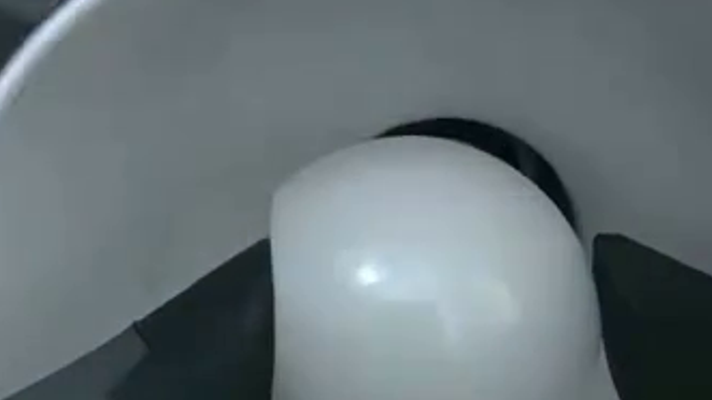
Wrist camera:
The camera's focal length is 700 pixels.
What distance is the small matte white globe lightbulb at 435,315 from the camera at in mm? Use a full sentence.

The depth of the small matte white globe lightbulb at 435,315 is 90 mm.

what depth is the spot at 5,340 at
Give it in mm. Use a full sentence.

From where the picture was taken, the spot at 5,340 is about 108 mm away.

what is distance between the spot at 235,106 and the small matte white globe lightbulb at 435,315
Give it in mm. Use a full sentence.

The real-world distance between the spot at 235,106 and the small matte white globe lightbulb at 435,315 is approximately 48 mm.

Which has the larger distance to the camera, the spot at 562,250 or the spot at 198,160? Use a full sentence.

Comparing how far the spot at 562,250 and the spot at 198,160 are from the camera, the farther is the spot at 198,160.

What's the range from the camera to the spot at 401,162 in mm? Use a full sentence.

The distance between the lens and the spot at 401,162 is 101 mm.

